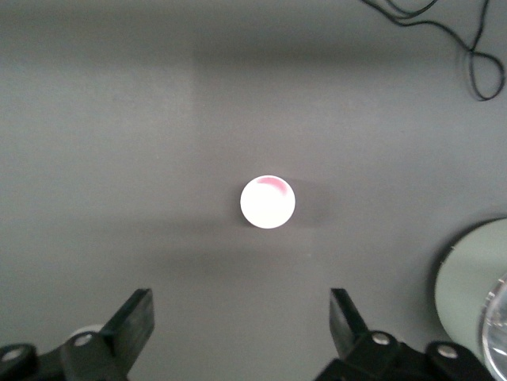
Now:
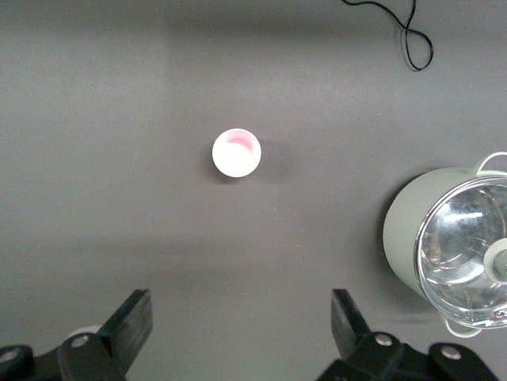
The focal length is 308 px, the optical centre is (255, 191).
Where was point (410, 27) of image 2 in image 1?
[477, 49]
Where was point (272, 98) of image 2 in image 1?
[308, 134]
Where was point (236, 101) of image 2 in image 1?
[268, 137]
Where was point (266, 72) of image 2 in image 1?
[303, 105]
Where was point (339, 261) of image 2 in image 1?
[382, 315]
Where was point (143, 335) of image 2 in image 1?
on the gripper
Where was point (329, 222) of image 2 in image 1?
[371, 272]
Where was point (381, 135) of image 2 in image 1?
[436, 175]
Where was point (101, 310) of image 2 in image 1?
hidden
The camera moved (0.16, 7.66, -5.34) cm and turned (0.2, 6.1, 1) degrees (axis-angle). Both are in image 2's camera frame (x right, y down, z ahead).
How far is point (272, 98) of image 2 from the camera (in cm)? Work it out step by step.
Same point in image 1: (308, 134)
Lens distortion: small
With the camera's turn undone = (308, 134) rotated by (-0.2, -6.1, -1) degrees = (274, 135)
Shift in y = 135 - 98 = 37 px
Pixels from centre = 135 - 191 = -56 px
Depth = (focal length * move down - pixels from centre * move ahead) / shift = (308 * 7.66 - (-56) * (-5.34)) / 37 = (2359.28 - 299.04) / 37 = 2060.24 / 37 = 55.7 cm
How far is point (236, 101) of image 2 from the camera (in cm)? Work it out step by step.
Same point in image 1: (268, 137)
Lens distortion: small
With the camera's turn undone = (268, 137) rotated by (-0.2, -6.1, -1) degrees = (234, 138)
Shift in y = 138 - 101 = 37 px
Pixels from centre = 138 - 191 = -53 px
Depth = (focal length * move down - pixels from centre * move ahead) / shift = (308 * 7.66 - (-53) * (-5.34)) / 37 = (2359.28 - 283.02) / 37 = 2076.26 / 37 = 56.1 cm
